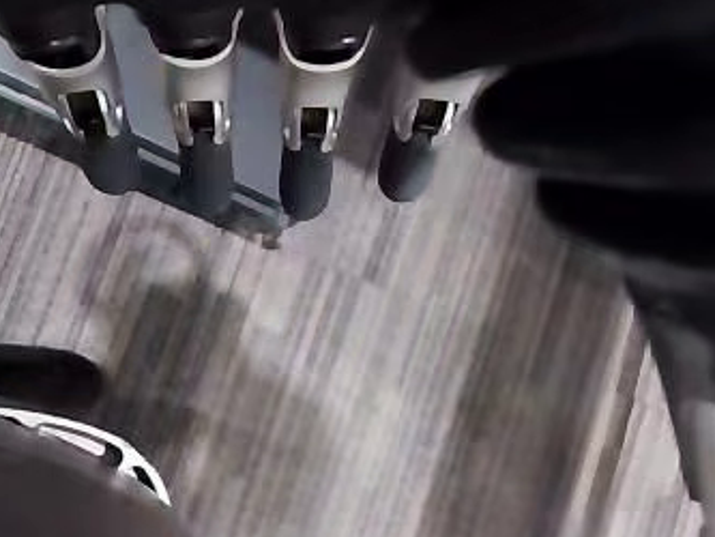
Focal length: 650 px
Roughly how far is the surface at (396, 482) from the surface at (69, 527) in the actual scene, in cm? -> 60.2 cm.
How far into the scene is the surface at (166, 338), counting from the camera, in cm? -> 59.0 cm.
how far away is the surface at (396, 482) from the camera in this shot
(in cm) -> 68.3 cm.
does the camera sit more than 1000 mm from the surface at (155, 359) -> No.
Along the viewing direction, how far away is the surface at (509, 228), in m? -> 0.788 m.
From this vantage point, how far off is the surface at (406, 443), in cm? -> 69.4 cm.
